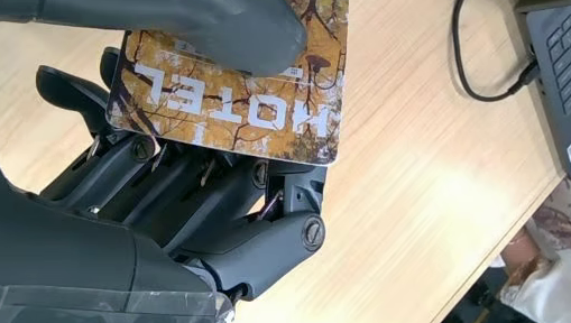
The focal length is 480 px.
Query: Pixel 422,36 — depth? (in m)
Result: Roughly 0.348 metres.
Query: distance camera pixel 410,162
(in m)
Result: Roughly 0.398 metres from the viewpoint.
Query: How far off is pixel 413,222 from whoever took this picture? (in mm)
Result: It's about 433 millimetres away.
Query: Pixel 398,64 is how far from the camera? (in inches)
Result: 13.6 inches.
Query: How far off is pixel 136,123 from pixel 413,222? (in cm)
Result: It's about 35.7 centimetres.
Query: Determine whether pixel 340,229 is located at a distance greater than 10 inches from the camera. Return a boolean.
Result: true
